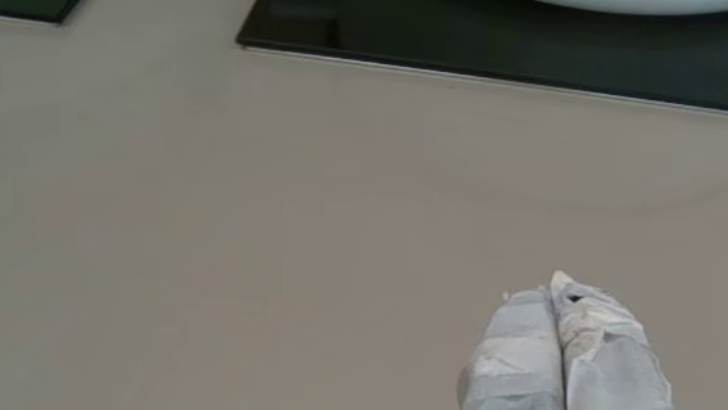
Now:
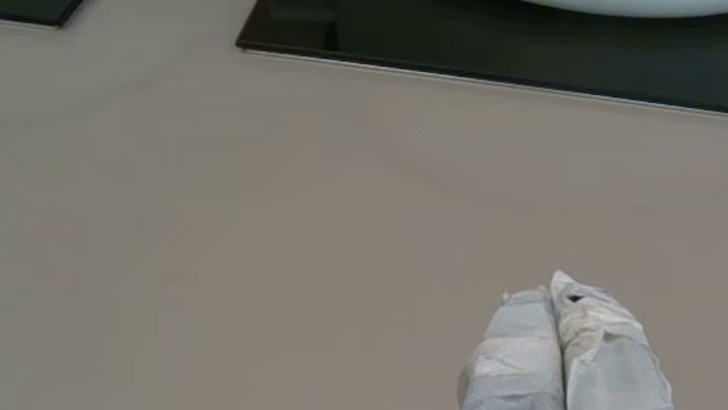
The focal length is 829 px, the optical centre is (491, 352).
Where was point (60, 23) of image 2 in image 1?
[59, 20]
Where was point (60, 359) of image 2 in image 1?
[62, 358]
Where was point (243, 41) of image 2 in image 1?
[243, 38]
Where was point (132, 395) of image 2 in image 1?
[134, 394]
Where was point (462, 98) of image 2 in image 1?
[464, 96]
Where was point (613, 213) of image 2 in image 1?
[615, 212]
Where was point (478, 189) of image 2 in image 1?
[480, 188]
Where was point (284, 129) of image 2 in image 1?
[285, 127]
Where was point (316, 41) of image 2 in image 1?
[317, 39]
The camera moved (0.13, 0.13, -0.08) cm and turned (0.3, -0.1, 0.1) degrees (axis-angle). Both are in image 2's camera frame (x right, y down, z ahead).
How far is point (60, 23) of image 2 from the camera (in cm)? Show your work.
Same point in image 1: (59, 20)
Lens distortion: small
With the camera's turn undone = (59, 20) rotated by (-0.3, 0.1, -0.1) degrees = (61, 26)
Disparity in y = 26 - 23 = 3 px, too small to triangulate
Estimated depth: about 38.7 cm
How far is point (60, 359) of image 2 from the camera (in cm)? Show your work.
Same point in image 1: (62, 358)
Lens distortion: small
With the camera's turn undone = (62, 358) rotated by (-0.3, 0.1, -0.1) degrees = (64, 363)
Disparity in x = 64 - 60 = 4 px, too small to triangulate
Estimated depth: about 28.3 cm
